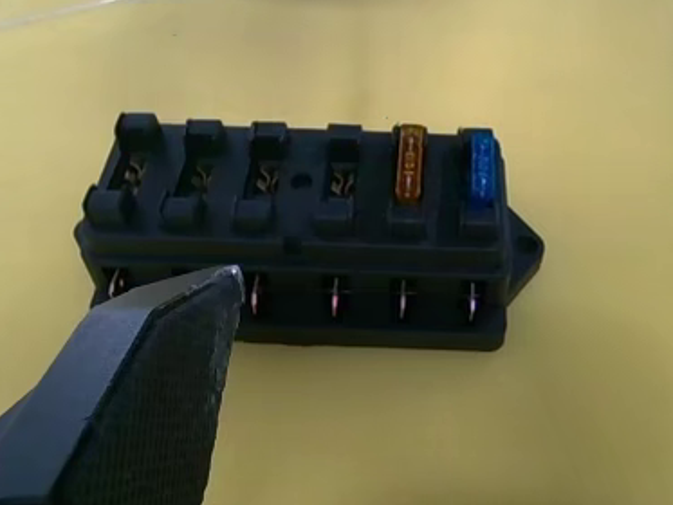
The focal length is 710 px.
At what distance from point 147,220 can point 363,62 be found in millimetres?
100

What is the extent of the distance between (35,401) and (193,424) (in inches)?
0.88

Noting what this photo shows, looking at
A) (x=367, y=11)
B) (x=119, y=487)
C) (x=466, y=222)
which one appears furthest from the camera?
(x=367, y=11)

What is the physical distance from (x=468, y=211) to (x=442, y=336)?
3.1cm

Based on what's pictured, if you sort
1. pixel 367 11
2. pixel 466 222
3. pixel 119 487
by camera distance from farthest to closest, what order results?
pixel 367 11
pixel 466 222
pixel 119 487

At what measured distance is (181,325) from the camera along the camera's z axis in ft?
0.271

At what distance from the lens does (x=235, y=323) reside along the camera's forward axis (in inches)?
4.17

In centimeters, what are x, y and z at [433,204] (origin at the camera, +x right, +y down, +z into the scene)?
(2.2, -1.1, 15.4)

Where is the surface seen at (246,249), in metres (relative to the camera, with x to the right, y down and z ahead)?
(-0.019, -0.001, 0.154)

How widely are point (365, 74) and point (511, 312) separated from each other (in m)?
0.092

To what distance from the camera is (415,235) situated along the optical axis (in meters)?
0.149

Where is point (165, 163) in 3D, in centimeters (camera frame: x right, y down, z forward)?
(-3.8, -2.0, 16.6)

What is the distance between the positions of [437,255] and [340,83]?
0.303ft

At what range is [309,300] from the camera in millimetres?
163

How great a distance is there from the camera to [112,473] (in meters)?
0.068

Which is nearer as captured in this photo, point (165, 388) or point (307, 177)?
point (165, 388)

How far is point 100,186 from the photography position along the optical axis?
0.165 metres

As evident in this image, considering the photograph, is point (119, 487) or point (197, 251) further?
point (197, 251)

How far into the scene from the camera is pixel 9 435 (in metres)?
0.065

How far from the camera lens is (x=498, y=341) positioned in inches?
6.38

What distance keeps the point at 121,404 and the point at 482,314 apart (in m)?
0.105

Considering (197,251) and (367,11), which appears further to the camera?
(367,11)

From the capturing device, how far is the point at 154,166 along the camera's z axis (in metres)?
0.165
